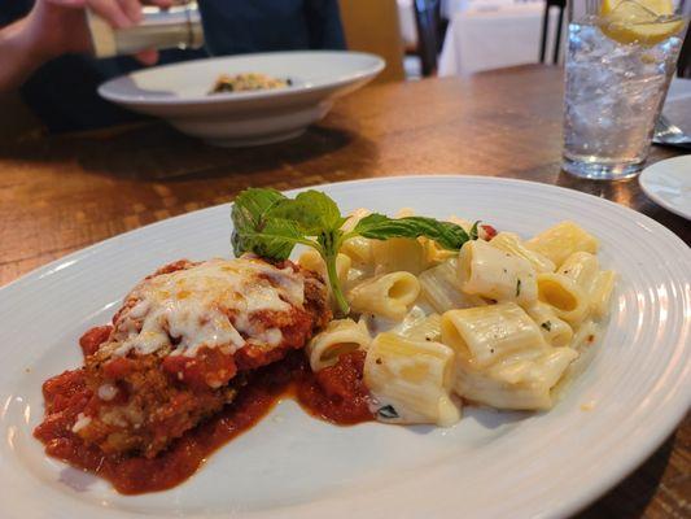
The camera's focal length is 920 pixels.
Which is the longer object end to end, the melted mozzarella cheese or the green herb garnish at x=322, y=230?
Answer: The green herb garnish.
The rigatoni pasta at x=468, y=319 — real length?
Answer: 14.3 centimetres.
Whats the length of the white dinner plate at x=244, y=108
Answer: 23.7 centimetres.
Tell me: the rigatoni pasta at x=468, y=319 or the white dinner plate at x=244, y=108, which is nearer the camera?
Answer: The rigatoni pasta.
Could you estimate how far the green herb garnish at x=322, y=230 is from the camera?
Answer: 44.8 centimetres.
